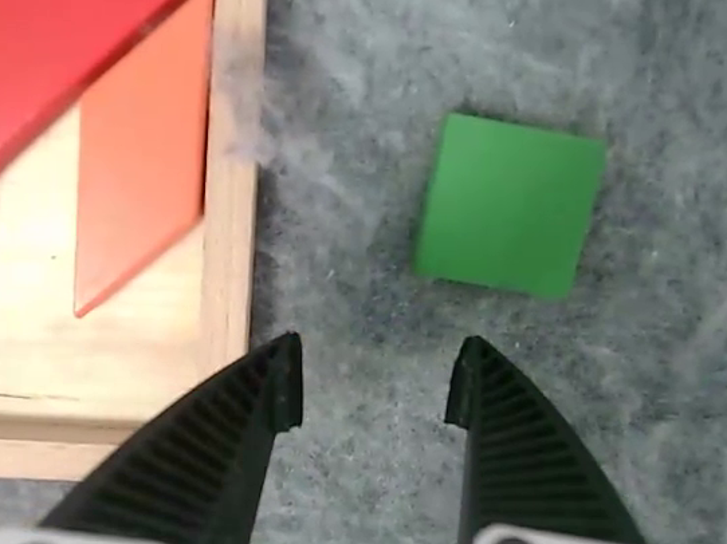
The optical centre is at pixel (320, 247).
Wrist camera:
Suppose the camera sits at the origin with axes x right, y down, z forward. Where, in cm, is the green square?
=> (4.3, -1.1, 13.9)
What translation vector, in cm, points from the camera to the orange parallelogram? Axes: x right, y down, z forward.
=> (-4.1, -2.0, 13.9)
